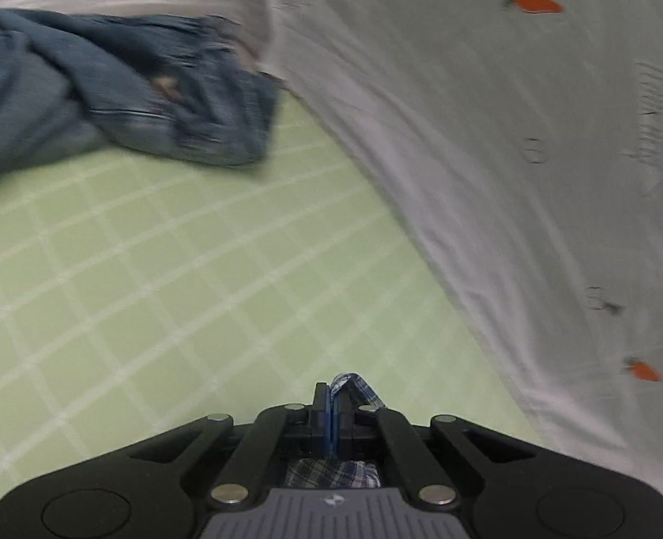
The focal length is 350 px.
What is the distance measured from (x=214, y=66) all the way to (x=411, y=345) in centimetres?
31.7

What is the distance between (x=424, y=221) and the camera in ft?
1.431

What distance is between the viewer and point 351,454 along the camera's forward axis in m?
0.095

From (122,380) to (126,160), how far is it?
180 millimetres

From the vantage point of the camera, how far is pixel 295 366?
25.1 centimetres

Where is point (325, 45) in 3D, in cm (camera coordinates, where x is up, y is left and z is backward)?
(31.7, 0.8, -42.9)

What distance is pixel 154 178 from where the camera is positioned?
26.0cm

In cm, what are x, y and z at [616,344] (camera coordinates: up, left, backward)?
(-8.3, -37.1, -34.6)

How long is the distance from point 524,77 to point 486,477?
0.405 metres

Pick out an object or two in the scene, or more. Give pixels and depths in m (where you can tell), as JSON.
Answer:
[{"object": "carrot-patterned white cloth", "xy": [499, 130], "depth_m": 0.363}, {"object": "green checked sheet", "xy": [183, 267], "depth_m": 0.238}, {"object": "plaid garment", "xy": [363, 388]}]

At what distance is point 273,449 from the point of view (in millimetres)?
74

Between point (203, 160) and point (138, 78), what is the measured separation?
0.327ft

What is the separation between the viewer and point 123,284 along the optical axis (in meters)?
0.206

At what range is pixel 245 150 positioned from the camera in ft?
0.969

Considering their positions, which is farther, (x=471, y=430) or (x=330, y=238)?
(x=330, y=238)

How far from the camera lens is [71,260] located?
0.190m

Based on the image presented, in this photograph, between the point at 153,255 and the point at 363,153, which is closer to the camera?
the point at 153,255

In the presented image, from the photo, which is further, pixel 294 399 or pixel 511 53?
pixel 511 53
